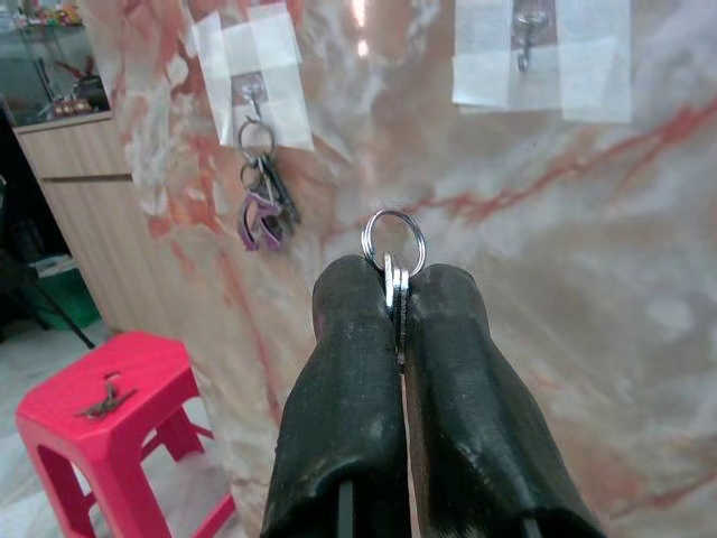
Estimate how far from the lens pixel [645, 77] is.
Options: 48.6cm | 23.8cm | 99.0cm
23.8cm
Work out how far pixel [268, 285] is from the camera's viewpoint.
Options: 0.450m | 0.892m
0.450m
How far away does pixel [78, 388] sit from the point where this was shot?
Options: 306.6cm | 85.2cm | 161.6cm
85.2cm
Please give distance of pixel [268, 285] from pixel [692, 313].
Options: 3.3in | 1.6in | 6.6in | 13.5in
13.5in
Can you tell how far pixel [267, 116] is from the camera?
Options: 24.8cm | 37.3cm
37.3cm
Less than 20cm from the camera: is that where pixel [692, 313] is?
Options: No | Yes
No
